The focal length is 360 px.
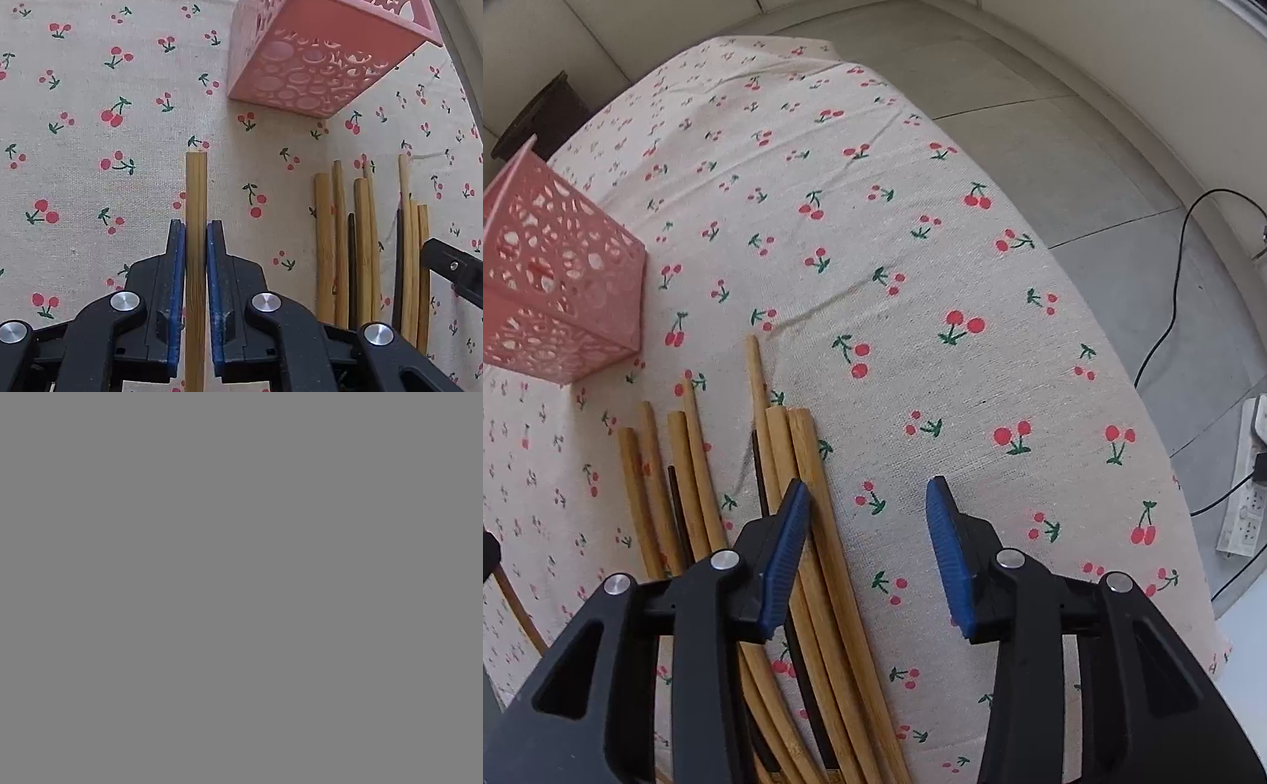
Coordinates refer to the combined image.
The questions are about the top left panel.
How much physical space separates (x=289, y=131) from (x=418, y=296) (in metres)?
0.140

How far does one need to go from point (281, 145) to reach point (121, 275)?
114mm

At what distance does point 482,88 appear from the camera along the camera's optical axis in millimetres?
681

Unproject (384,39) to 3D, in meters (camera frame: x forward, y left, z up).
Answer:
(0.137, -0.064, 0.065)

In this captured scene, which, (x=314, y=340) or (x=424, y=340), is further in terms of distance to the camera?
(x=424, y=340)

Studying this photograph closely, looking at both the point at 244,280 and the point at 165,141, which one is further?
the point at 165,141

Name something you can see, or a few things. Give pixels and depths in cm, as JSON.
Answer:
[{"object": "pink perforated basket", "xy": [333, 18], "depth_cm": 12.8}]

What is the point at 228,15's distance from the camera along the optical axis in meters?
0.217

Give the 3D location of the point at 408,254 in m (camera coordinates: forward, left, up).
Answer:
(0.219, -0.110, -0.041)

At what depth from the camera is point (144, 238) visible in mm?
172

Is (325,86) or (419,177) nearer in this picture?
(325,86)

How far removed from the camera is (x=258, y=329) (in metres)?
0.075

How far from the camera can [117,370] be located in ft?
0.211

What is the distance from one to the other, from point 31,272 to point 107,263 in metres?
0.038

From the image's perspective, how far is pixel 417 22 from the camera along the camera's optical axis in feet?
0.452

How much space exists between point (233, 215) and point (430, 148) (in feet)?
0.557

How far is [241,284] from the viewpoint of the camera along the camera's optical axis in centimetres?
8.7

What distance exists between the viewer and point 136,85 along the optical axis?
18.7 centimetres
